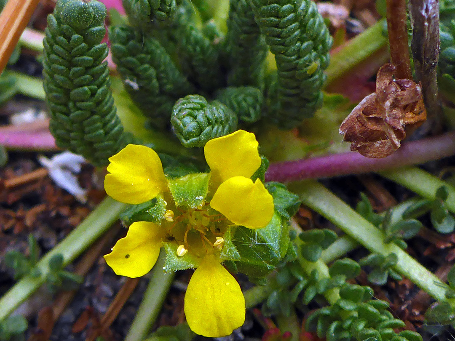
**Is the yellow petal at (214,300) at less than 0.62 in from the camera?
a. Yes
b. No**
b

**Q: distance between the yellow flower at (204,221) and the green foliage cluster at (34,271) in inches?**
0.6 in.

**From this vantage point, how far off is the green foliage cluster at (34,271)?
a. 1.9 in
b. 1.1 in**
a

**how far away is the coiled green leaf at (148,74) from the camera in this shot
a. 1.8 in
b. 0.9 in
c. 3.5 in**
a

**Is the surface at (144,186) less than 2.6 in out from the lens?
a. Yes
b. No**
a

